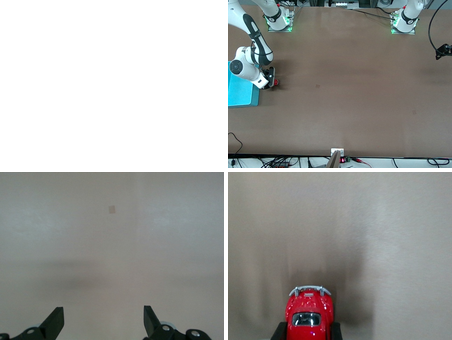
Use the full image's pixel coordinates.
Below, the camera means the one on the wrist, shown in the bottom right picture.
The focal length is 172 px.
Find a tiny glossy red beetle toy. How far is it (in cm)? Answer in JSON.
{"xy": [308, 334], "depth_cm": 13.3}
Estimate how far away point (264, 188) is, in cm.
15.9
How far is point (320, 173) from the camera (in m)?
0.15
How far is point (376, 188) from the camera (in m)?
0.15
